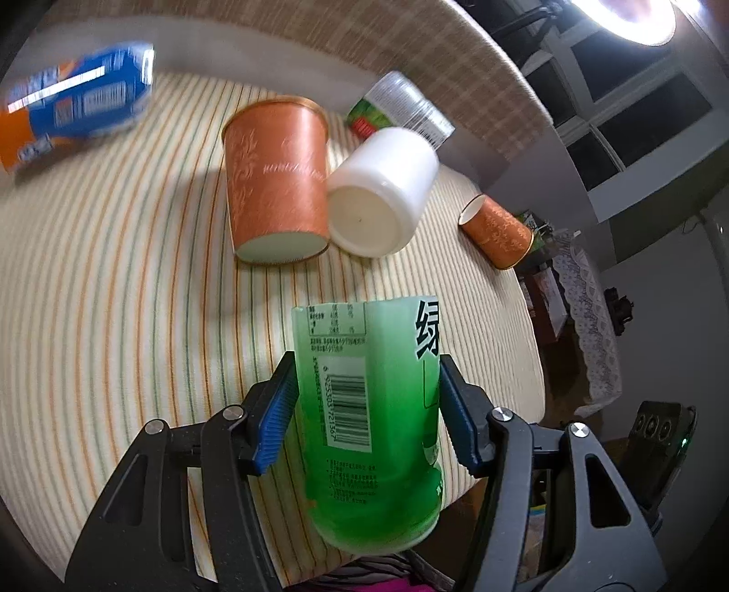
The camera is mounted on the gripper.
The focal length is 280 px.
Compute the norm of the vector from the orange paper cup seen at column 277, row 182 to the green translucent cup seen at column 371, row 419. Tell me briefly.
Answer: Best guess: 0.11 metres.
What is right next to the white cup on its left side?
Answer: an orange-brown cup
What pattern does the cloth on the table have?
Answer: It has thin colored stripes on a pale background.
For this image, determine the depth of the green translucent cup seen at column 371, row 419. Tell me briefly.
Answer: 0.08 metres.
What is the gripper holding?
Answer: a green translucent container
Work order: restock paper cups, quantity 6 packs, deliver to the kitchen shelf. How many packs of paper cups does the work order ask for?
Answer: 6 packs
